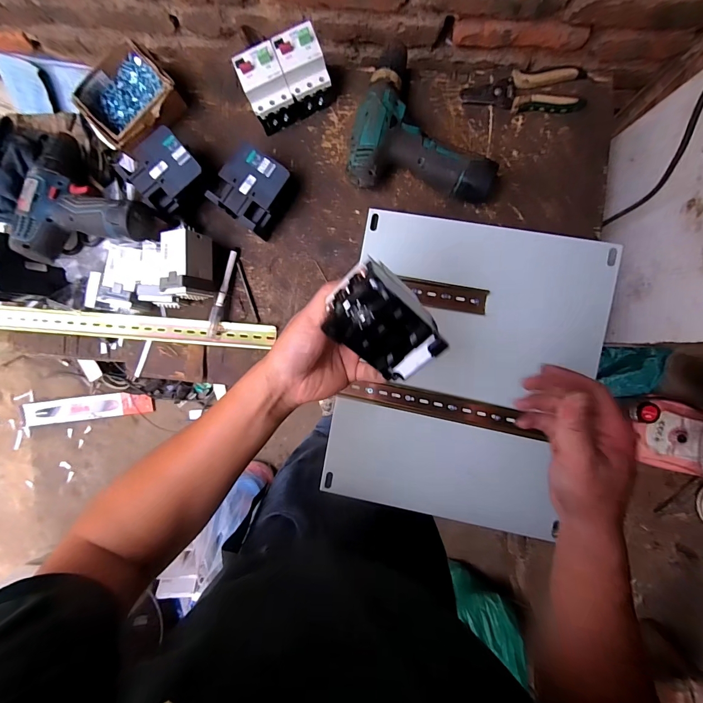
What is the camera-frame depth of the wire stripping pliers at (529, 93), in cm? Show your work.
Edges: (462, 104), (579, 96)
True size parallel to the image plane ≈ 16.3 cm
Size in pixels = √((579 - 462)² + (104 - 96)²) = 117 px
Focal length ≈ 350 px
Depth = focal length · true size / size in pixels = 350 · 16.3 / 117 = 48.8 cm
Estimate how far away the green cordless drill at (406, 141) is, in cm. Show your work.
Edges: (391, 44), (486, 202)
True size parallel to the image plane ≈ 24.9 cm
Size in pixels = √((486 - 391)² + (202 - 44)²) = 184 px
Depth = focal length · true size / size in pixels = 350 · 24.9 / 184 = 47.4 cm
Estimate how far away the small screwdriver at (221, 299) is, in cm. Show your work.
Edges: (233, 250), (210, 338)
True size parallel to the image plane ≈ 13.5 cm
Size in pixels = √((233 - 210)² + (338 - 250)²) = 91 px
Depth = focal length · true size / size in pixels = 350 · 13.5 / 91 = 51.9 cm
